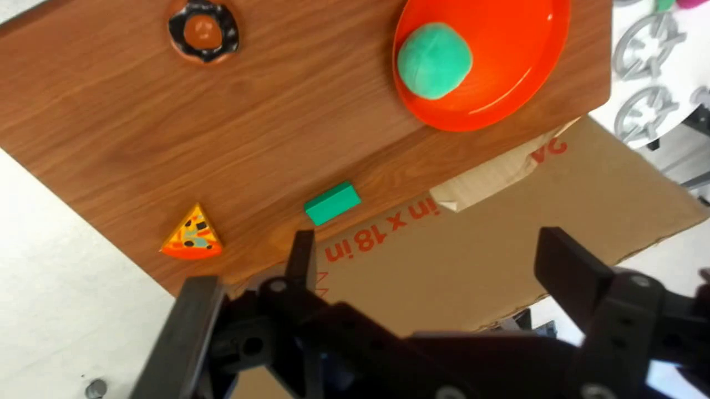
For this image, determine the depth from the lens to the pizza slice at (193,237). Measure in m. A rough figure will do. about 0.43 metres
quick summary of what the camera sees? A black gripper is over a wood-look board holding a few toy items and a red-orange plate, with a piece of cardboard beside it.
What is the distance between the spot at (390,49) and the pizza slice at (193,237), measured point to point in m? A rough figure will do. about 0.28 metres
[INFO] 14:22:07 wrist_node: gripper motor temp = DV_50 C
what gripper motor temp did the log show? The log shows a gripper motor temp of DV_50 C.
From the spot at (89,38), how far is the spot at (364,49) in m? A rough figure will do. about 0.23 metres
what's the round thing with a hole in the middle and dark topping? a toy donut
